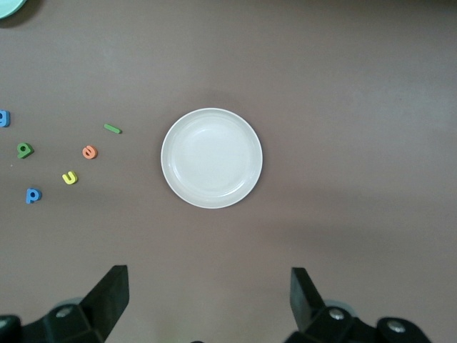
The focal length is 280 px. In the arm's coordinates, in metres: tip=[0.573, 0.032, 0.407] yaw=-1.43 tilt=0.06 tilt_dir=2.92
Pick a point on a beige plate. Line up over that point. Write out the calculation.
Beige plate: pixel (212, 158)
Spot straight below the gripper: (227, 168)
Error right in the image ≈ -0.028 m
Error up in the image ≈ 0.020 m
Image right, in the arm's axes = (cos(yaw), sin(yaw)) = (cos(-1.43), sin(-1.43)) = (0.140, -0.990)
Image up, in the arm's axes = (-sin(yaw), cos(yaw)) = (0.990, 0.140)
Move = error right * image right + error up * image up = -0.028 * (0.140, -0.990) + 0.020 * (0.990, 0.140) = (0.016, 0.031) m
Goal = tip + move = (0.573, 0.032) + (0.016, 0.031) = (0.589, 0.063) m
Distance to move = sqrt(0.016^2 + 0.031^2) = 0.035 m
Lined up already (within 0.02 m)? 0.035 >= 0.02, so no
